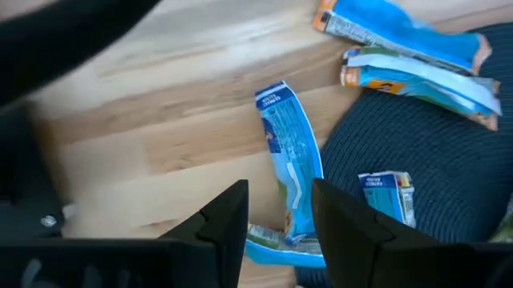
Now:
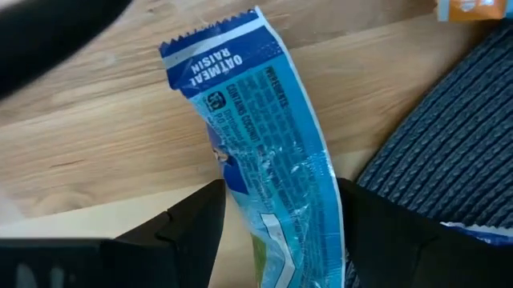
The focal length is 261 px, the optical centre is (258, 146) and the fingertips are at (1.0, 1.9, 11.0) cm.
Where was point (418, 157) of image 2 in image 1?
[346, 141]
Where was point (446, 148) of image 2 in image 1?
[358, 137]
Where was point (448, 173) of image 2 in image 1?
[361, 149]
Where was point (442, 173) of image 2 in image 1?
[358, 149]
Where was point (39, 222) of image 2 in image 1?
[157, 178]
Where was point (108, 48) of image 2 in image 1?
[214, 91]
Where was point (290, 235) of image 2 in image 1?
[299, 173]
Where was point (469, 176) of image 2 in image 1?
[370, 151]
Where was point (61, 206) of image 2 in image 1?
[172, 168]
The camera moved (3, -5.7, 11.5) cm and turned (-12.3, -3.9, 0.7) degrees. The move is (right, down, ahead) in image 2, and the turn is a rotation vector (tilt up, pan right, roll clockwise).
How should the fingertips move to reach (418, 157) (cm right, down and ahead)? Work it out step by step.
Match in image 1: (346, 141)
Lens distortion: small
Without the rotation = (346, 141) rotated by (12.3, 3.9, -0.7) degrees = (369, 82)
Disparity in y = 82 - 157 = -75 px
Pixels from centre = 82 - 146 = -64 px
Depth = (focal length × move down - pixels from centre × move ahead) / disparity = (261 × (-5.7) - (-64) × 11.5) / (-75) = (-1487.7 - (-736)) / (-75) = -751.7 / (-75) = 10.0 cm
Right of the camera = (x - centre x) × depth / focal length = (418 - 258) × 10.0 / 261 = 6.1 cm
Down from the camera = (y - centre y) × depth / focal length = (157 - 146) × 10.0 / 261 = 0.4 cm
Offset = (right, down, depth) - fingertips = (6.1, 0.4, 10.0) - (1.0, 1.9, 11.0) = (5.1, -1.5, -1.0) cm
If I closed now, would that point be between the fingertips? no
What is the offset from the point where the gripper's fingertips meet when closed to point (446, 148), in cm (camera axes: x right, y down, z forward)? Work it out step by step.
Match in image 1: (358, 137)
Lens distortion: small
Without the rotation = (358, 137) rotated by (12.3, 3.9, -0.7) degrees = (382, 77)
Disparity in y = 77 - 148 = -71 px
Pixels from centre = 77 - 146 = -69 px
Depth = (focal length × move down - pixels from centre × move ahead) / disparity = (261 × (-5.7) - (-69) × 11.5) / (-71) = (-1487.7 - (-793.5)) / (-71) = -694.2 / (-71) = 9.8 cm
Right of the camera = (x - centre x) × depth / focal length = (446 - 258) × 9.8 / 261 = 7.1 cm
Down from the camera = (y - centre y) × depth / focal length = (148 - 146) × 9.8 / 261 = 0.1 cm
Offset = (right, down, depth) - fingertips = (7.1, 0.1, 9.8) - (1.0, 1.9, 11.0) = (6.1, -1.8, -1.2) cm
If I closed now, would that point be between the fingertips? no
